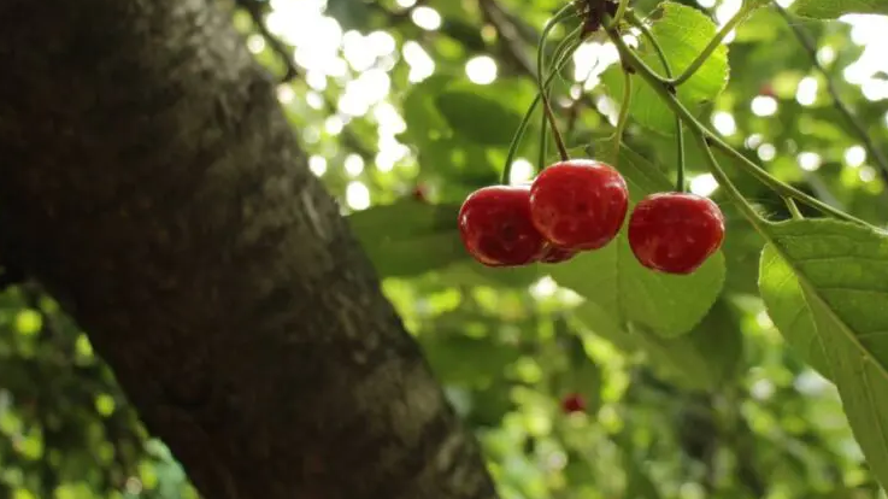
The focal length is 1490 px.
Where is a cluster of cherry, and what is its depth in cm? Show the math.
Pixel: (586, 219)
Edges: (458, 215), (723, 227)
Span in the image = sqrt((723 - 458)^2 + (227 - 215)^2) = 265 px
Physical span: about 5.3 cm
Depth = focal length * physical span / span in the image = 1490 * 5.3 / 265 = 29.8 cm
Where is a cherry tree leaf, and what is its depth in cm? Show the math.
Pixel: (634, 279)
Edges: (593, 146), (670, 334)
Span in the image = sqrt((670 - 593)^2 + (334 - 146)^2) = 203 px
Physical span: about 5.0 cm
Depth = focal length * physical span / span in the image = 1490 * 5.0 / 203 = 36.7 cm
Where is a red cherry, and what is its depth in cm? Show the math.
Pixel: (578, 204)
Edges: (529, 205), (627, 201)
Span in the image = sqrt((627 - 529)^2 + (205 - 201)^2) = 98 px
Physical span: about 1.9 cm
Depth = focal length * physical span / span in the image = 1490 * 1.9 / 98 = 28.9 cm
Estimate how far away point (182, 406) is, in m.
0.388
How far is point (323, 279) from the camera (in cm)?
39.3
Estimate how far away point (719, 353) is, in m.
0.462
